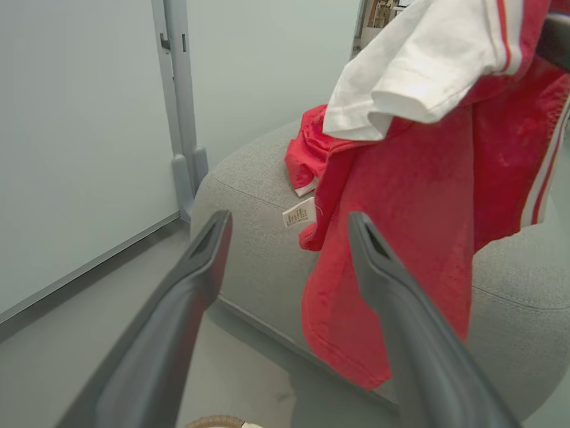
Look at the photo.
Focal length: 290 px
Comparing how far the surface at <487, 153> and the hanging garment at <423, 226> are from the camera, the farther is the hanging garment at <423, 226>.
Out of the surface at <70, 154> and the surface at <7, 119>, closest to the camera is the surface at <7, 119>.
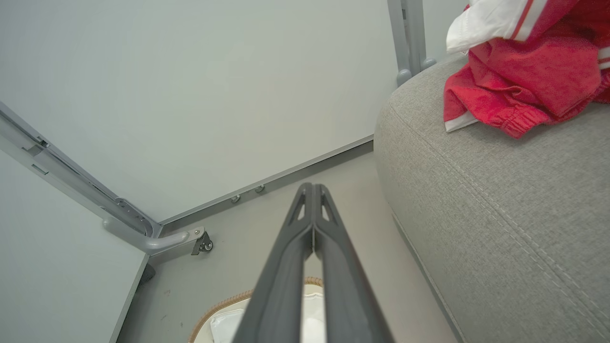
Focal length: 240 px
Comparing how far the clothing at <514, 80> and the surface at <96, 285> are from the camera, the farther is the surface at <96, 285>.
Out of the surface at <265, 175> and the surface at <371, 239>, closest to the camera is the surface at <371, 239>.
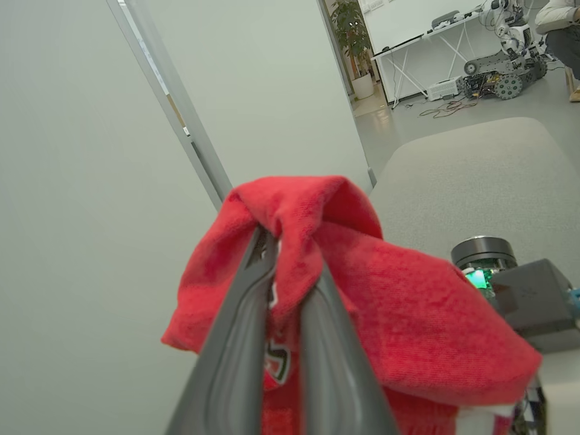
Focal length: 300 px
Comparing how far the small wheeled machine at <509, 60> and the seat at <490, 176> are from the camera, the farther is the small wheeled machine.
Out of the surface at <114, 230> and the surface at <517, 109>, closest to the camera is the surface at <114, 230>.
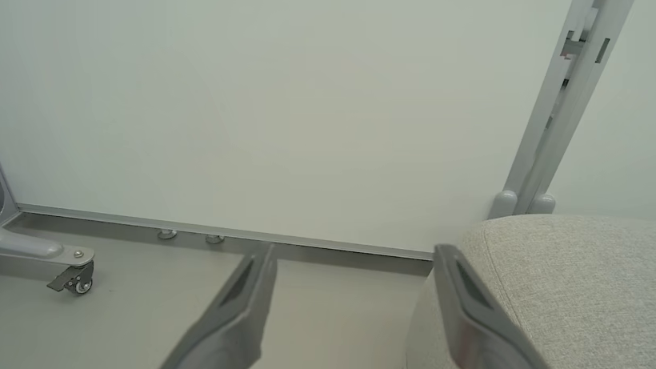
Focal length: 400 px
Comparing how far the surface at <27, 242> and the surface at <622, 282> are from the camera, the farther is the surface at <27, 242>.
Out of the surface at <34, 78> and the surface at <637, 70>, closest to the camera is the surface at <637, 70>.
